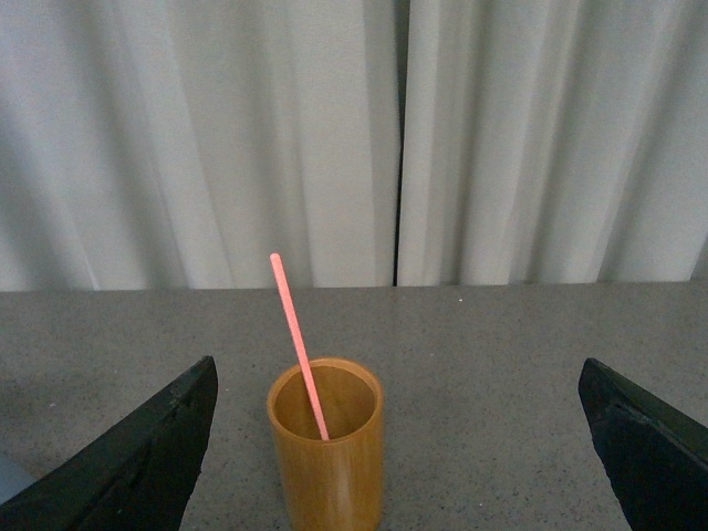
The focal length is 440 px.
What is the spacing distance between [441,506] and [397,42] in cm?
49.9

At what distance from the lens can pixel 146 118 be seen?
550 millimetres

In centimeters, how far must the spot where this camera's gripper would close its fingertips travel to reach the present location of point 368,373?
22.5

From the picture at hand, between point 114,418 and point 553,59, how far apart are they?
63.8cm

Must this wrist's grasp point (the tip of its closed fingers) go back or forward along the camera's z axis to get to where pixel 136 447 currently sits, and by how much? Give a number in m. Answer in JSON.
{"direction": "back", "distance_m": 0.030}

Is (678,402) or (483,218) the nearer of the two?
(678,402)

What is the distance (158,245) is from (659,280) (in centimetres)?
77.2

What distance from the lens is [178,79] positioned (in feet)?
1.649

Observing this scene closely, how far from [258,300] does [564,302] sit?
0.437 m

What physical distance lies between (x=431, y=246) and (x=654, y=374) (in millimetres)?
309

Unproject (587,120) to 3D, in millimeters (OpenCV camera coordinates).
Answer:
(304, -197, 570)

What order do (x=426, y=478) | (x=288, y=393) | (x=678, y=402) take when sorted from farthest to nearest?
(x=678, y=402)
(x=426, y=478)
(x=288, y=393)

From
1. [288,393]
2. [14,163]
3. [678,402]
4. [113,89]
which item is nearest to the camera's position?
[288,393]

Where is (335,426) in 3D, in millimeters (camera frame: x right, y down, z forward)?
(-16, 128, 361)

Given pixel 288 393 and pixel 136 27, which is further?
pixel 136 27

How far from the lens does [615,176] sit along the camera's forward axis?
0.582m

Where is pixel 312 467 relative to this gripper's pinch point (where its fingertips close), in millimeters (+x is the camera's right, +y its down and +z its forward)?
(-35, 103, 181)

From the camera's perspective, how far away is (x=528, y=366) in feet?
1.663

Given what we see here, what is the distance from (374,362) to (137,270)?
0.398 metres

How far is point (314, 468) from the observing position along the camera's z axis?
0.281 metres

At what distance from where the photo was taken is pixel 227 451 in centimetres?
41.4

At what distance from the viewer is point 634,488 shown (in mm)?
83

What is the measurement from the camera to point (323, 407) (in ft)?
1.149

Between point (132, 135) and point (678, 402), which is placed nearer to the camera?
point (678, 402)

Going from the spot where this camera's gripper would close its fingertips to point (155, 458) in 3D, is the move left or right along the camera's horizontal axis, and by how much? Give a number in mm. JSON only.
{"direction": "left", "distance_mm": 42}

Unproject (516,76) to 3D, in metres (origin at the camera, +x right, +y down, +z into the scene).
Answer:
(0.192, -0.232, 0.522)

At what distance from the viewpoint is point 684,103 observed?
551 millimetres
